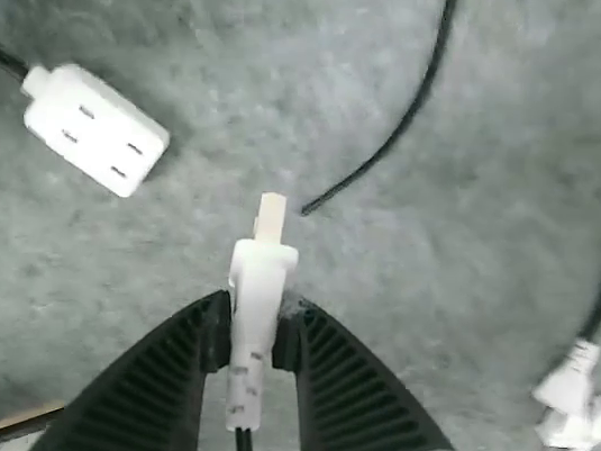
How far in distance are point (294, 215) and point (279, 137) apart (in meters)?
0.037

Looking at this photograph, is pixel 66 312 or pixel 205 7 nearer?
pixel 205 7

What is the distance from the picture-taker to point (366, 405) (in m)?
0.090

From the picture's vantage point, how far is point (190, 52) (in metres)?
0.210

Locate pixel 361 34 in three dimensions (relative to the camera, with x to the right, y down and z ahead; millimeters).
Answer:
(25, -80, 213)

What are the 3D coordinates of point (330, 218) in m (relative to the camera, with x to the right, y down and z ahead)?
(0.014, -0.003, 0.238)

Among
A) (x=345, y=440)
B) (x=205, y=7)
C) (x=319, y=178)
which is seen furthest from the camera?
(x=319, y=178)

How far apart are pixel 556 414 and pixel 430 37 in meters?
0.209

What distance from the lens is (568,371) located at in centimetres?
26.1

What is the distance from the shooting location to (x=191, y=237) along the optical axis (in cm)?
23.5

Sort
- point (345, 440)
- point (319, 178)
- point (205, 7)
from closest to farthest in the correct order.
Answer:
point (345, 440), point (205, 7), point (319, 178)

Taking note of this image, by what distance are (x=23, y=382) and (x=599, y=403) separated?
0.304 m

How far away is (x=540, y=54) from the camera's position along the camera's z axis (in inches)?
8.75

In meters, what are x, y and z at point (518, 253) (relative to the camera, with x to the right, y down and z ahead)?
(0.107, 0.014, 0.251)

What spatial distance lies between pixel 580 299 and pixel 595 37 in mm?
126

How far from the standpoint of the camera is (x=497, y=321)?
262 millimetres

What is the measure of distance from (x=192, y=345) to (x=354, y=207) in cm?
14.4

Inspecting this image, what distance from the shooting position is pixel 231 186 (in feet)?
0.751

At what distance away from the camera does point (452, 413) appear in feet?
0.917

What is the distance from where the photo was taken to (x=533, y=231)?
248 mm

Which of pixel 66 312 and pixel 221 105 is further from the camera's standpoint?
pixel 66 312

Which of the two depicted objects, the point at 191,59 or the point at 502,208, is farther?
the point at 502,208

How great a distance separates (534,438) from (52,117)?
0.968 feet
